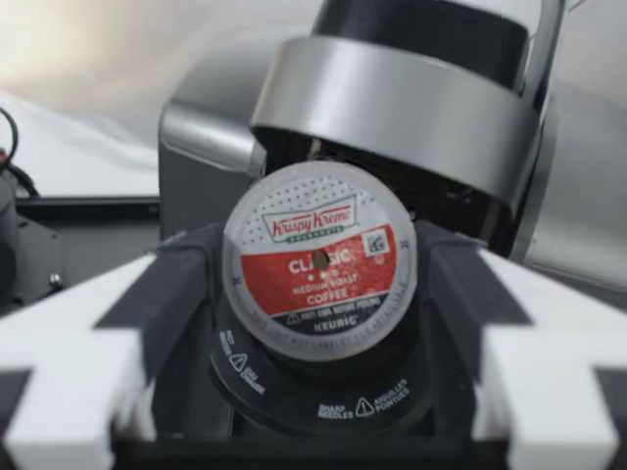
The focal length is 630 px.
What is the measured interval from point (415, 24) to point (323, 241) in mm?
106

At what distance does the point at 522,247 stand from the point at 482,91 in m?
0.10

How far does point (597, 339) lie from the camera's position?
2.71 inches

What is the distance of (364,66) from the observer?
0.19 meters

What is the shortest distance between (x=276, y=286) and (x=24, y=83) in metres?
0.84

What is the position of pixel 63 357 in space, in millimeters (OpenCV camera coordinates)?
(-26, 12, 66)

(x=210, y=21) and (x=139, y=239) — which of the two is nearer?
(x=139, y=239)

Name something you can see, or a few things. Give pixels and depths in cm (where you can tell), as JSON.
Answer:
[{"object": "capsule", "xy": [319, 259], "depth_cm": 12.1}, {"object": "black holder ring", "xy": [323, 396]}]

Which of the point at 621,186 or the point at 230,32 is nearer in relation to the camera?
the point at 621,186

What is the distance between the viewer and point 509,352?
0.216ft

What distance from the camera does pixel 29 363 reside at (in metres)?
0.07

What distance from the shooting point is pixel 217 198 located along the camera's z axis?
29.9 cm

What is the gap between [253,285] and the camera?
0.12m

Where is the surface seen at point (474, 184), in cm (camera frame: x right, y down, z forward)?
(5.0, -1.8, 19.1)

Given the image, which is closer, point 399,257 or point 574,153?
point 399,257

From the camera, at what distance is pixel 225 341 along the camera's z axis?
217 mm

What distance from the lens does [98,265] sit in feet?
2.04

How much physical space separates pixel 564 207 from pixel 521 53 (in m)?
0.09
